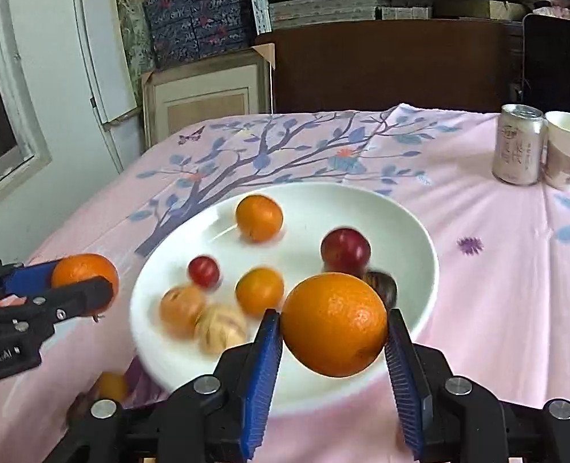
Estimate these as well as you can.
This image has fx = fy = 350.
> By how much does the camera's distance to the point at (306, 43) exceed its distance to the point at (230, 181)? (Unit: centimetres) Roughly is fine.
63 centimetres.
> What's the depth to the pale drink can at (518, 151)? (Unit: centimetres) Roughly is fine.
34 centimetres.
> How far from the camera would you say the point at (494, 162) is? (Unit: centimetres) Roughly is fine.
39 centimetres.
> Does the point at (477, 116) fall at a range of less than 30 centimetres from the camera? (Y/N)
N.
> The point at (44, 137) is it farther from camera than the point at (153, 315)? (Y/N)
Y.
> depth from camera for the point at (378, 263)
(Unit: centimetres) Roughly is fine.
29 centimetres.
